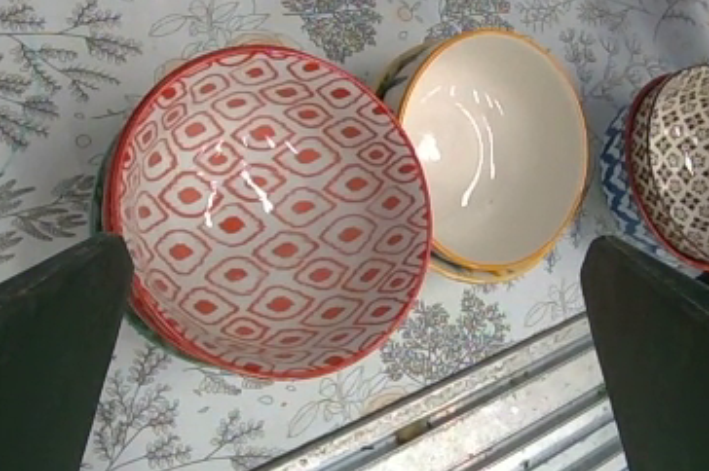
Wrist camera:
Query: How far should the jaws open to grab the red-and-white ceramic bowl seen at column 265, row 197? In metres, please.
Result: 0.118
